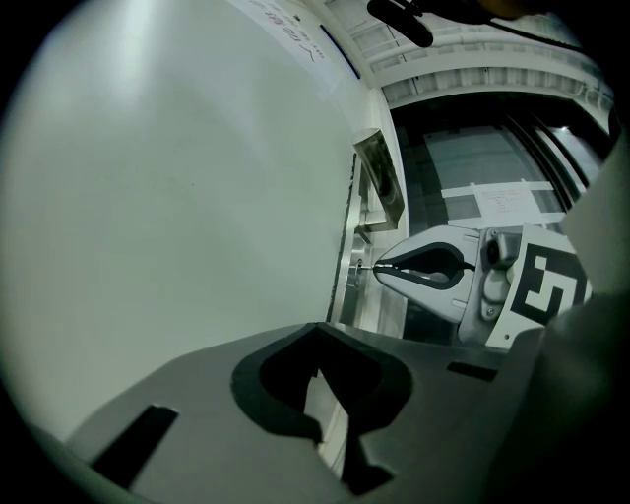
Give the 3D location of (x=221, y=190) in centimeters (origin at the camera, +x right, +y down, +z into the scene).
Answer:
(-5.5, -3.6, 7.6)

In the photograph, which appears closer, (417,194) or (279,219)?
(279,219)

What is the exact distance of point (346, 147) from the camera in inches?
8.40

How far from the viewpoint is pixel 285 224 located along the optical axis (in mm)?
115

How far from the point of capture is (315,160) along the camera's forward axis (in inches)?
5.81

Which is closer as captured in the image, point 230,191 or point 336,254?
point 230,191

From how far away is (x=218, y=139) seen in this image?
0.232 feet

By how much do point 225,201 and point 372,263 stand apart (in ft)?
0.69

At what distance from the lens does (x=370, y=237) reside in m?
0.22

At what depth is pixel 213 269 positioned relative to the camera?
73mm

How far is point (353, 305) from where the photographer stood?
6.96 inches

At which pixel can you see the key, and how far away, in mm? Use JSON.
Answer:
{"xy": [364, 267], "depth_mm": 197}

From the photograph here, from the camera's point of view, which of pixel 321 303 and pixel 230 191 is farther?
pixel 321 303

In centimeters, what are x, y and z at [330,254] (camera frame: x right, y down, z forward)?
(1.8, 0.4, 16.2)

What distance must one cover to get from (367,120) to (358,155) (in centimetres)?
42.3

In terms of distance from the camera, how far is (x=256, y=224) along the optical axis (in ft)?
0.31

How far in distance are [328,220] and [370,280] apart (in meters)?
0.12

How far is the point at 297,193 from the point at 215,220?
0.245ft
